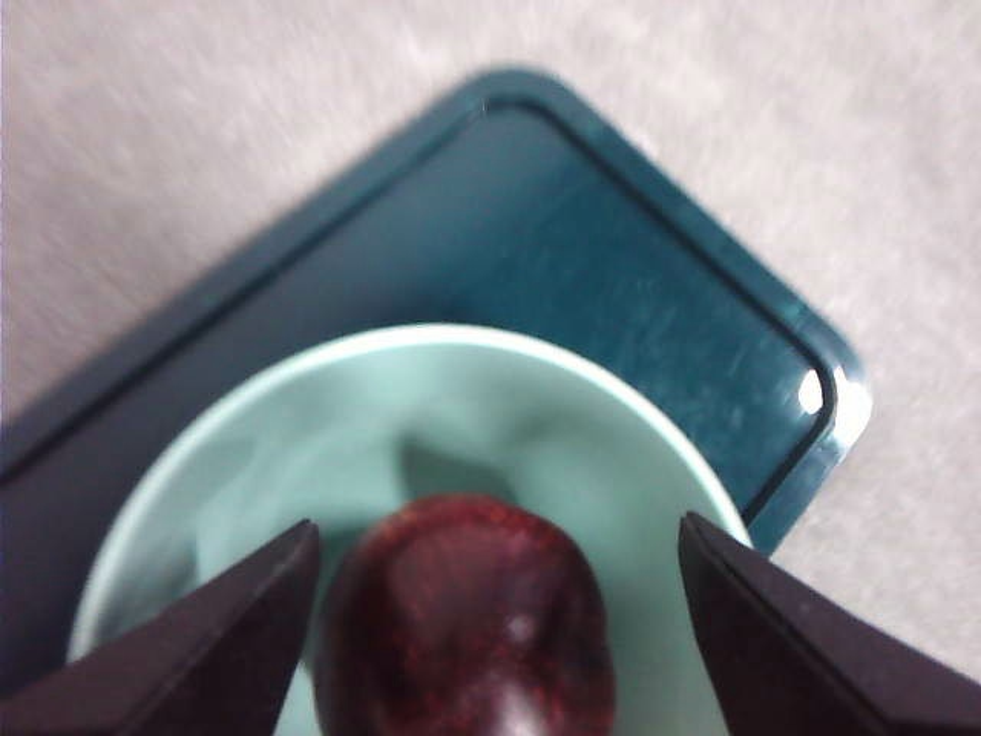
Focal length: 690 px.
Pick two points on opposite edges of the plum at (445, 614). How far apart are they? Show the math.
Physical size ~ 5.2 cm
Edges: (327, 614), (604, 614)
Size in pixels = 604 - 327 = 277 px
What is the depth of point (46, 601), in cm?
16.2
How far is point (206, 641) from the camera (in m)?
0.084
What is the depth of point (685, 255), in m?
0.221
